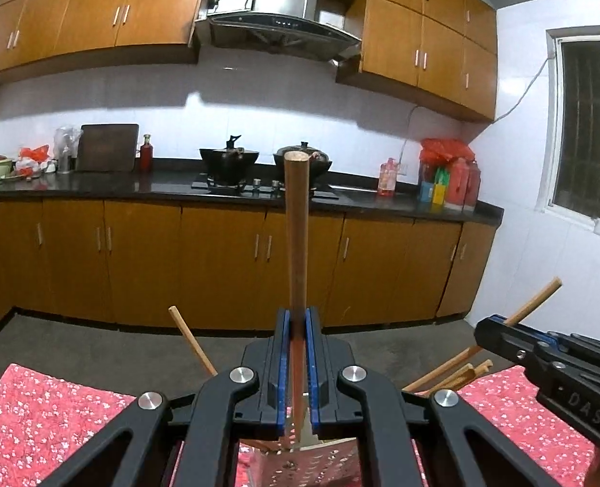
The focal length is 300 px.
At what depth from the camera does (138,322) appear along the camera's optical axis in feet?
4.433

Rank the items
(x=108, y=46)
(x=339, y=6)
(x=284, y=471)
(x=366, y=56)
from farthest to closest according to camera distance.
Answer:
(x=339, y=6) > (x=366, y=56) > (x=108, y=46) > (x=284, y=471)

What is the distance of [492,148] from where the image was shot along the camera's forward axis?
5.706 ft

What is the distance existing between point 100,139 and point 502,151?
2.646 m

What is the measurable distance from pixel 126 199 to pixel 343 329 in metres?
1.386

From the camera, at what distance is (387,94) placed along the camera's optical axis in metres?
1.810

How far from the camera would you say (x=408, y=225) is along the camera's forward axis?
1528 millimetres

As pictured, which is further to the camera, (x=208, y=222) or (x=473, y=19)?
(x=473, y=19)

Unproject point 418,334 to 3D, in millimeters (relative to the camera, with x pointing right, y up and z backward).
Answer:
(763, -589, -1746)

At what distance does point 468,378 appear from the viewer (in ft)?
0.588

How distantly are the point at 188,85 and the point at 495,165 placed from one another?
83.33 inches

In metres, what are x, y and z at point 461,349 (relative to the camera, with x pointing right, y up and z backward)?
(1.026, -0.674, -1.605)

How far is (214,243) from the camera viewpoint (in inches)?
51.56

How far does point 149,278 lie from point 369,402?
1.432m

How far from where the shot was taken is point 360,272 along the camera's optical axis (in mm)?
1553

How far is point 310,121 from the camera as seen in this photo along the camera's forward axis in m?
1.779

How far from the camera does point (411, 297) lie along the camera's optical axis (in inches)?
67.28

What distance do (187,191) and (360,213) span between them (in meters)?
0.821

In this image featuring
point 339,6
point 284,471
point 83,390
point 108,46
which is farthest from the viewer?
point 339,6

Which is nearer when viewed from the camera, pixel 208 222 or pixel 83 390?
pixel 83 390

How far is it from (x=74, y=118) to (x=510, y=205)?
292.8 cm

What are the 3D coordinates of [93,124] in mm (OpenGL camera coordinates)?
(-1280, 739, -1407)

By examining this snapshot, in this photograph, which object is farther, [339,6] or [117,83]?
[339,6]
